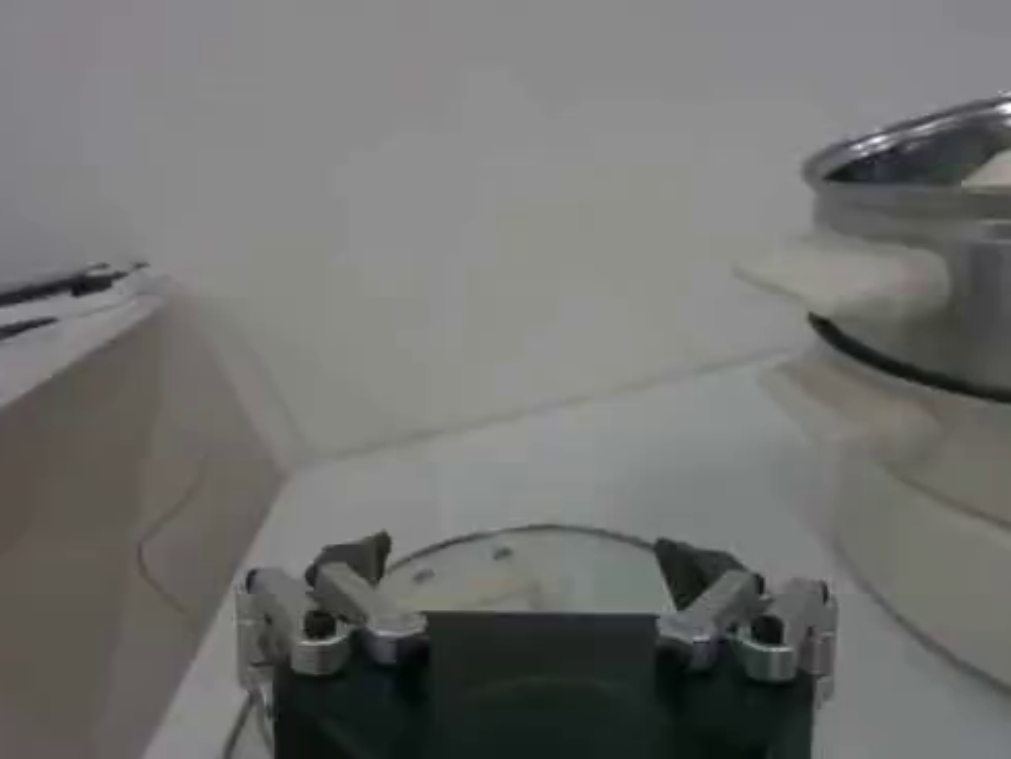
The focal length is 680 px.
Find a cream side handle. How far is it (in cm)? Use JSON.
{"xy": [851, 277], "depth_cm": 25.3}
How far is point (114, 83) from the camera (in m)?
0.567
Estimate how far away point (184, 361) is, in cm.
65.4
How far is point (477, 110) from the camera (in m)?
0.580
